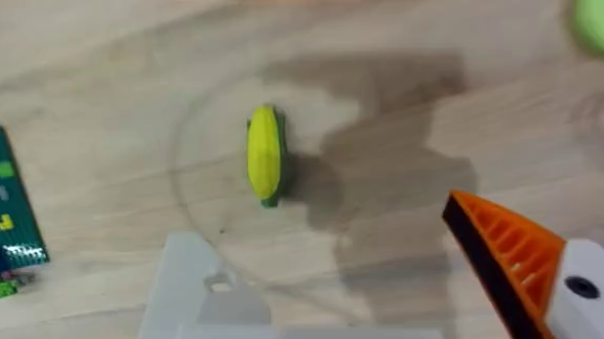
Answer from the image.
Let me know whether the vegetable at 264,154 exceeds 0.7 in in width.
Yes.
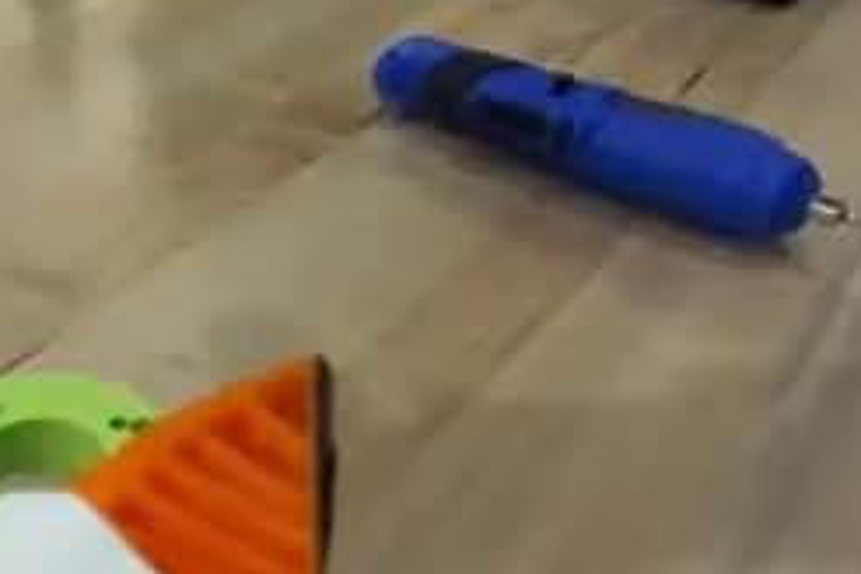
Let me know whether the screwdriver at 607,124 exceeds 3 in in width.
No.
